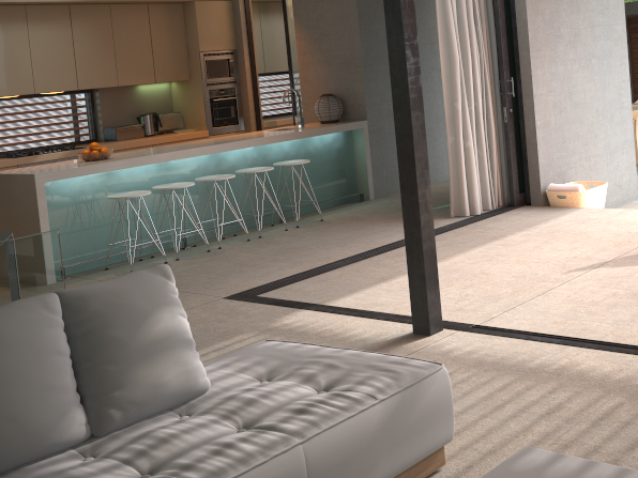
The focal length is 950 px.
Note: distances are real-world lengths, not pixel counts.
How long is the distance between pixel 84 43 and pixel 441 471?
8.07 meters

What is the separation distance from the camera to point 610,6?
1019 cm

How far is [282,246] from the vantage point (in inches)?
332

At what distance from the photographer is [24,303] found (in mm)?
3161

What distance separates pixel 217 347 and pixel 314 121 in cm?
593

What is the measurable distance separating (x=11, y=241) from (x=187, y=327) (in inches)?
32.5

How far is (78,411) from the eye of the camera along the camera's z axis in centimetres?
321

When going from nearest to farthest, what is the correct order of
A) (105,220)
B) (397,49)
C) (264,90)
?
(397,49) → (105,220) → (264,90)

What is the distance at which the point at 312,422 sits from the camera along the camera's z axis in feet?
10.3

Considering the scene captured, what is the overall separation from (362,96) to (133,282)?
7397 millimetres

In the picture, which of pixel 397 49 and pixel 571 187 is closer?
pixel 397 49

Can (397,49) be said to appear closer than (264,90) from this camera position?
Yes

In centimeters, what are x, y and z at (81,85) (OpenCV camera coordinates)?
(-262, -170, 1049)

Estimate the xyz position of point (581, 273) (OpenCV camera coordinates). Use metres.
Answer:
(1.79, 0.24, 6.44)

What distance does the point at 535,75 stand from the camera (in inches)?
357

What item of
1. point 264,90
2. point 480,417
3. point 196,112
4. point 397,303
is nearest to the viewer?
point 480,417

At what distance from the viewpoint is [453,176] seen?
8952mm

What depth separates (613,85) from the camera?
33.8 feet

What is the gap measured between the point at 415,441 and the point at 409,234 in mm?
1990

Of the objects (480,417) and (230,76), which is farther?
(230,76)

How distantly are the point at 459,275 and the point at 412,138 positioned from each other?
1880 mm

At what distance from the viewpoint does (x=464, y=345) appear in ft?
16.7

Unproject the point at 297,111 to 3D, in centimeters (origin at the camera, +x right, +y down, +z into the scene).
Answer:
(-28, -163, 1204)
